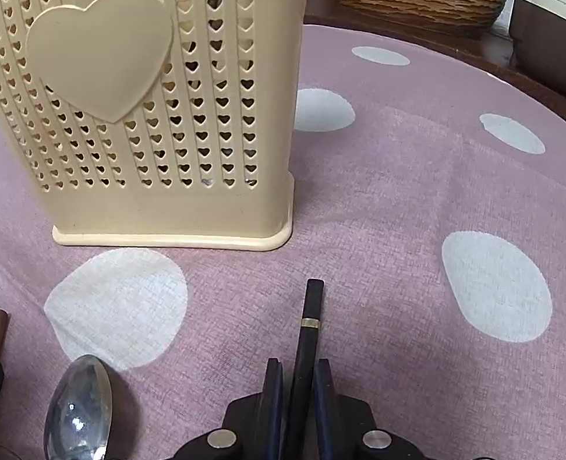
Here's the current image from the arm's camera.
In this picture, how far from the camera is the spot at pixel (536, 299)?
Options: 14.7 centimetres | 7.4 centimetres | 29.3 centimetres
14.7 centimetres
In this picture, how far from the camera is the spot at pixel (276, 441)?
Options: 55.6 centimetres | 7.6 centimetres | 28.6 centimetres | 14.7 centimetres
7.6 centimetres
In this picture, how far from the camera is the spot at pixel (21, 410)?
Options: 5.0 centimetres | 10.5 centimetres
10.5 centimetres
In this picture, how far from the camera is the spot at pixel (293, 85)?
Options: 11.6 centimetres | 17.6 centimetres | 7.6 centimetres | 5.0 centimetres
11.6 centimetres
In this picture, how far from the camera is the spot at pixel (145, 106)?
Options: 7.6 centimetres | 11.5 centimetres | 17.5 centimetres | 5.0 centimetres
11.5 centimetres
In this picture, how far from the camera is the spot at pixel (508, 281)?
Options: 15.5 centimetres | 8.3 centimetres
15.5 centimetres
